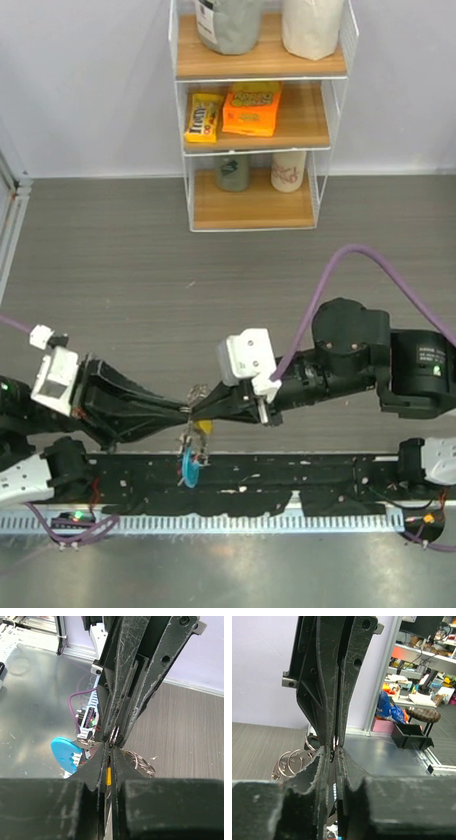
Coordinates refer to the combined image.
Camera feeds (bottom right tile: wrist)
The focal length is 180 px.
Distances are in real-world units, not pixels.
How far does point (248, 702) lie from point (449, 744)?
9.086 feet

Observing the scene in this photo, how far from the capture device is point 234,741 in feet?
2.299

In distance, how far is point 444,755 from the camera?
7.931 ft

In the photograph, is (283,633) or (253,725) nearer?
(283,633)

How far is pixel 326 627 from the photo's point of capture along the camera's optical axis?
144 millimetres

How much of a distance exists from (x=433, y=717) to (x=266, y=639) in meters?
1.481

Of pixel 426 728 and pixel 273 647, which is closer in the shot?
pixel 273 647

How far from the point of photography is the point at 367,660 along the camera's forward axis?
2.527ft

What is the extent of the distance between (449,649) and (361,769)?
19.205 feet

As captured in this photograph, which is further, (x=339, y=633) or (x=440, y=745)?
(x=440, y=745)

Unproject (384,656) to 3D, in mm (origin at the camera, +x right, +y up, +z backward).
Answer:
(166, 294, -762)

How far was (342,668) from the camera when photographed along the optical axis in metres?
0.159

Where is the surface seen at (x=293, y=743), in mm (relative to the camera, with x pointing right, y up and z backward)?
(-208, -65, -752)

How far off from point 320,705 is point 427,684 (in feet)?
4.405

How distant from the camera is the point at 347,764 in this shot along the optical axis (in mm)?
102

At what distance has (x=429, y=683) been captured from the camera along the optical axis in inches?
51.92

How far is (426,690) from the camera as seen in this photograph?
1345 mm
